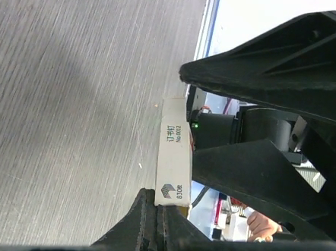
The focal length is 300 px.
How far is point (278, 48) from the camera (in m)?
0.153
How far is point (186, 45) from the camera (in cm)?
39.4
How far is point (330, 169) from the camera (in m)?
0.174
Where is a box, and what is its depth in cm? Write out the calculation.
Position in the image: (173, 156)
Endpoints: (158, 151), (191, 152)
Size in pixels = √((191 − 158)² + (152 − 151)²) = 33 px
Real size ≈ 1.6 cm
Depth = focal length × real size / size in pixels = 300 × 1.6 / 33 = 14.5 cm
